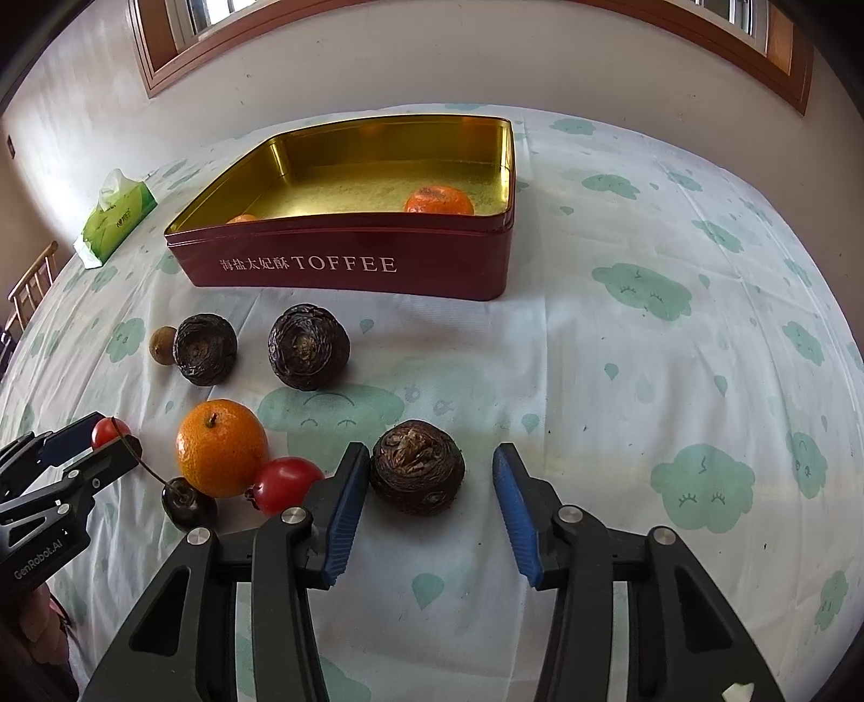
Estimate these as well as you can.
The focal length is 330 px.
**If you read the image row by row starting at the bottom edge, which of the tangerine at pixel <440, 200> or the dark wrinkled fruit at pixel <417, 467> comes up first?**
the dark wrinkled fruit

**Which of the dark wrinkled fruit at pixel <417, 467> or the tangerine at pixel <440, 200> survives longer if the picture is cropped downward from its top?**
the dark wrinkled fruit

